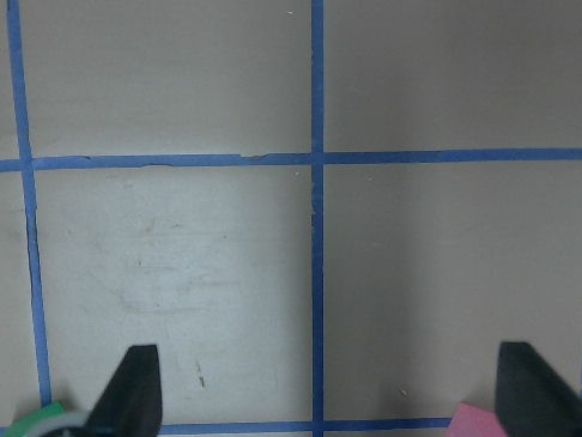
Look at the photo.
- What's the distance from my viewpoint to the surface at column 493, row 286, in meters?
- 0.482 m
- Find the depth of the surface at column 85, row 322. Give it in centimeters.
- 47.9 cm
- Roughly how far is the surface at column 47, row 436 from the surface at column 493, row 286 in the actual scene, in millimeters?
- 441 mm
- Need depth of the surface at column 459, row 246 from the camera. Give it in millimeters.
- 475 mm
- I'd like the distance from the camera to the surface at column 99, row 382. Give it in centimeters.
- 48.9 cm
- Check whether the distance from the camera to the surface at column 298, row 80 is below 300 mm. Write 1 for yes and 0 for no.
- 0
